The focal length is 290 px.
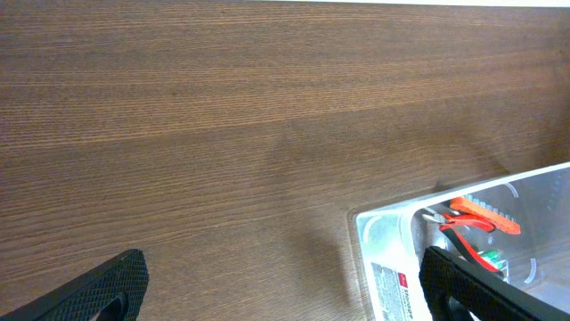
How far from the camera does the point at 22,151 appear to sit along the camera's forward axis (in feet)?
0.813

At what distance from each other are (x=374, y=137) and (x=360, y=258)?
147 millimetres

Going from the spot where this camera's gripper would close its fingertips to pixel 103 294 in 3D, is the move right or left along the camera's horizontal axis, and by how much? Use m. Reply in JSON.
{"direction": "left", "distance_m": 0.046}

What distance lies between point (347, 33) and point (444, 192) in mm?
248

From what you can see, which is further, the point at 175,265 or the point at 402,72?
the point at 402,72

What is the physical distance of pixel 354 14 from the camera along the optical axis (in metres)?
0.383

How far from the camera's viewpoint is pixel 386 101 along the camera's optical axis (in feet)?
1.244

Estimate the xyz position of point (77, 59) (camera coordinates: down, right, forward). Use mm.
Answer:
(-97, -198, 271)

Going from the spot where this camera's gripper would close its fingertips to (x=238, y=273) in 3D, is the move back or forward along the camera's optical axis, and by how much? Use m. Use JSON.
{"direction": "forward", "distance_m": 0.194}

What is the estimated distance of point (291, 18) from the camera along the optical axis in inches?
13.86

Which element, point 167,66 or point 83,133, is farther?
point 167,66

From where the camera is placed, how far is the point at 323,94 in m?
0.351

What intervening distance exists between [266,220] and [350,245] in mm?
104

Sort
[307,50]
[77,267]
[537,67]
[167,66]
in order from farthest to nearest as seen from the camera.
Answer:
1. [537,67]
2. [307,50]
3. [167,66]
4. [77,267]

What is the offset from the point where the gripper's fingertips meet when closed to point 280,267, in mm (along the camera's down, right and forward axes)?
(78, -5, 208)

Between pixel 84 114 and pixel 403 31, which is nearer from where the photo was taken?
pixel 84 114

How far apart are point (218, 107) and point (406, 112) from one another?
0.247 m

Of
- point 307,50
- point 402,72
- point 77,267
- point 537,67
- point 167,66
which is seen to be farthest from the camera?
point 537,67

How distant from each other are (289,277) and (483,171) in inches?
12.77

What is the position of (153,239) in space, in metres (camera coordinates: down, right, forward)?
(0.073, -0.125, 0.270)

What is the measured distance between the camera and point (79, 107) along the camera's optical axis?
0.266m

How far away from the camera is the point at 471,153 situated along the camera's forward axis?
0.415m

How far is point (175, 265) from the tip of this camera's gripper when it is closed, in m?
0.215

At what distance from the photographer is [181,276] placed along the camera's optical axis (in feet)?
0.894

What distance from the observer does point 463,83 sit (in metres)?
0.431

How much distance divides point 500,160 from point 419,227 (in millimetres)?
188

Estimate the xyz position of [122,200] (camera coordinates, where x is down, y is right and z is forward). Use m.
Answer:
(0.036, -0.152, 0.266)
